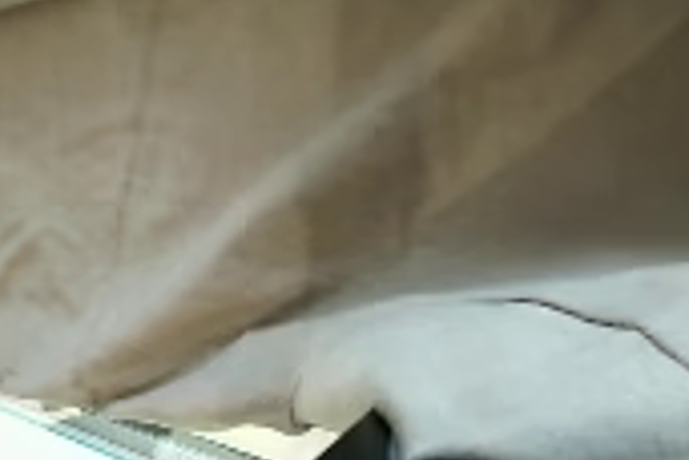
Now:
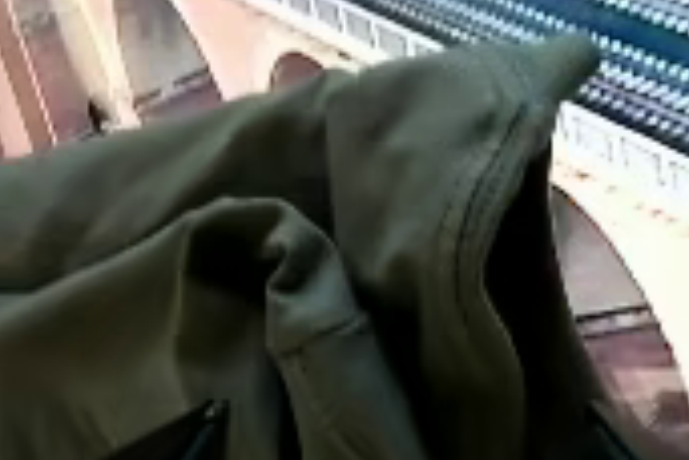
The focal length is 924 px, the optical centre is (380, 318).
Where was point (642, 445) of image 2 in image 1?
on the gripper
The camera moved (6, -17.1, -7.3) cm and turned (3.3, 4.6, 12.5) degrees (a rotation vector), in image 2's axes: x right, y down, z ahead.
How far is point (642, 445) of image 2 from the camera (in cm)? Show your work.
Match in image 1: it moves with the camera, so can't triangulate
Estimated depth ≈ 14.5 cm
